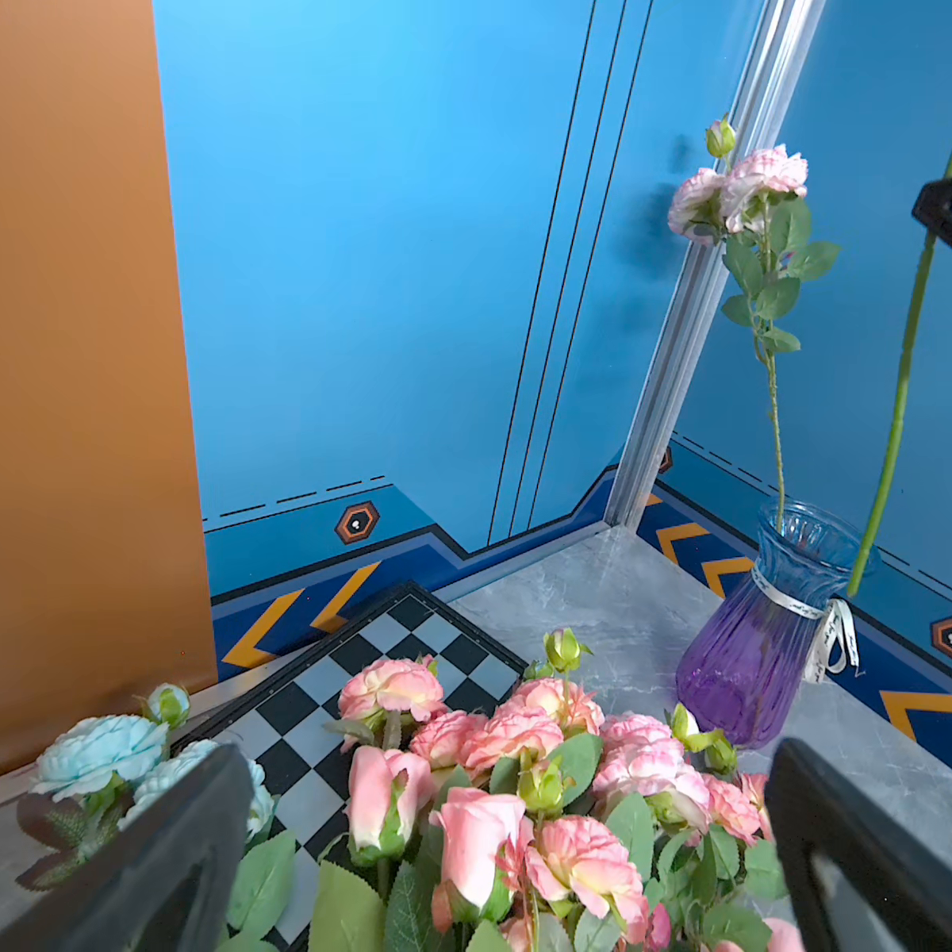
(1) From the camera's spot, on which side of the white rose seen at (x=109, y=745) should I tell someone to look for the pale pink bloom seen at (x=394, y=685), right or left?
Solution: Right
(2) From the camera's view, which side of the gripper, left or right, is the same side the pale pink bloom is on?
Solution: Left
(3) To get the white rose seen at (x=109, y=745) closer to the gripper, should someone slide it right or left in the camera image?
Solution: Right
